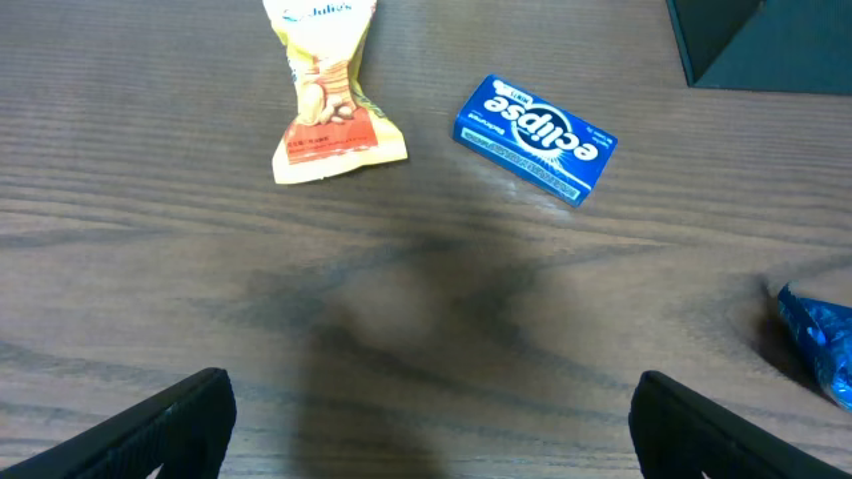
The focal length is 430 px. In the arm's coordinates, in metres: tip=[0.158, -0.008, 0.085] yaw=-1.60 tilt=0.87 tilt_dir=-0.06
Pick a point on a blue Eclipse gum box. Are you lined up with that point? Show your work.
Blue Eclipse gum box: pixel (522, 132)
Where the gripper would land if lowered vertically: (415, 409)
Offset right in the picture ~ 0.049 m
Offset up in the picture ~ 0.128 m
Picture right, in the arm's axes = (cos(yaw), sin(yaw)) = (cos(-1.60), sin(-1.60)) = (-0.029, -1.000)
Picture up, in the arm's axes = (-sin(yaw), cos(yaw)) = (1.000, -0.029)
Move = offset right * picture right + offset up * picture up = 0.049 * (-0.029, -1.000) + 0.128 * (1.000, -0.029) = (0.127, -0.053) m
New position = tip + move = (0.158, -0.008) + (0.127, -0.053) = (0.285, -0.061) m
Length of the move = sqrt(0.127**2 + (-0.053)**2) = 0.138 m
Lined up (within 0.02 m)? 0.138 >= 0.02, so no
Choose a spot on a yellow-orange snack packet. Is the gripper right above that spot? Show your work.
Yellow-orange snack packet: pixel (341, 135)
Where the gripper would land if lowered vertically: (415, 409)
Offset right in the picture ~ -0.040 m
Offset up in the picture ~ 0.123 m
Picture right, in the arm's axes = (cos(yaw), sin(yaw)) = (cos(-1.60), sin(-1.60)) = (-0.029, -1.000)
Picture up, in the arm's axes = (-sin(yaw), cos(yaw)) = (1.000, -0.029)
Move = offset right * picture right + offset up * picture up = -0.040 * (-0.029, -1.000) + 0.123 * (1.000, -0.029) = (0.124, 0.036) m
New position = tip + move = (0.158, -0.008) + (0.124, 0.036) = (0.282, 0.028) m
Length of the move = sqrt(0.124**2 + 0.036**2) = 0.129 m
Lined up (within 0.02 m)? 0.129 >= 0.02, so no
